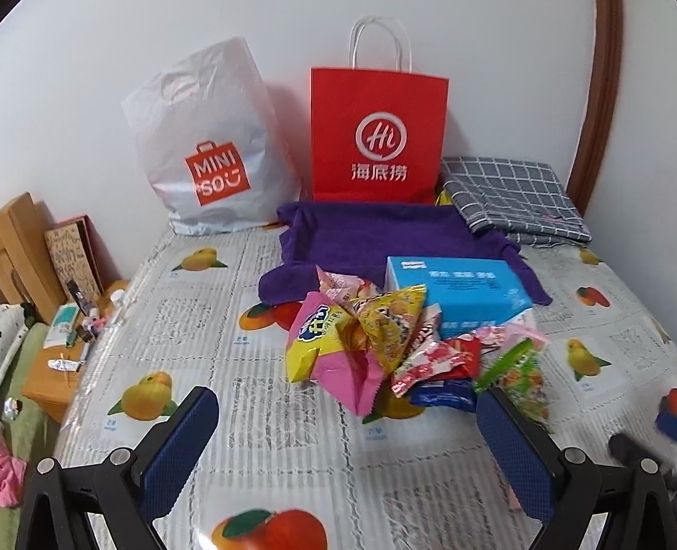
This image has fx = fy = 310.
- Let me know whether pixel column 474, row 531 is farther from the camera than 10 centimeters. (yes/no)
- Yes
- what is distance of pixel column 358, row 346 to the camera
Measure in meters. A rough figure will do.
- Pixel column 358, row 346 has a depth from the camera of 0.26 meters.
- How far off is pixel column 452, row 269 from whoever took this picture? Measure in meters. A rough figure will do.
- From the lens, pixel column 452, row 269 is about 0.33 meters away.
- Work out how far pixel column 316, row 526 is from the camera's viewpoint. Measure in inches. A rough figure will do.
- Seen from the camera, pixel column 316, row 526 lies at a depth of 7 inches.
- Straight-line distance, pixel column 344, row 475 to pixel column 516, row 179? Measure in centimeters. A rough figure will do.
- The distance from pixel column 344, row 475 to pixel column 516, row 179 is 68 centimeters.
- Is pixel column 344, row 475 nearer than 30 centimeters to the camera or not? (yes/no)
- Yes
